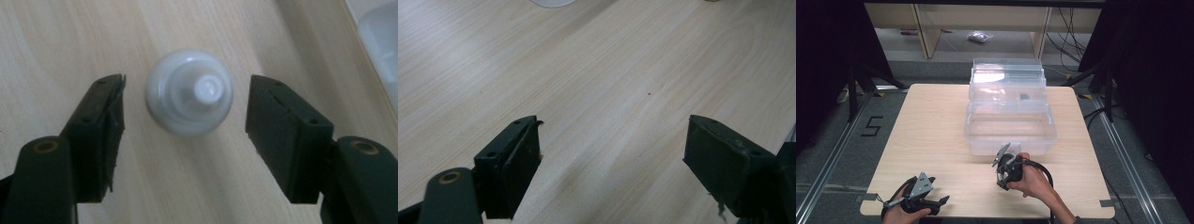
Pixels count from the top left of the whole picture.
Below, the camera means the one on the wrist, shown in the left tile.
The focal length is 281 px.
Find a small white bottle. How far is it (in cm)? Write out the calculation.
Position in the image: (190, 91)
Opposite edges: (145, 92), (232, 92)
Size in the image = 232 − 145 = 87 px
Physical size ≈ 4.3 cm
Distance from the camera = focal length × physical size / size in the image = 281 × 4.3 / 87 = 13.9 cm
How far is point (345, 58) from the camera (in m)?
0.15
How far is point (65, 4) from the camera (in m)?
0.14
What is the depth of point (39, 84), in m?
0.14
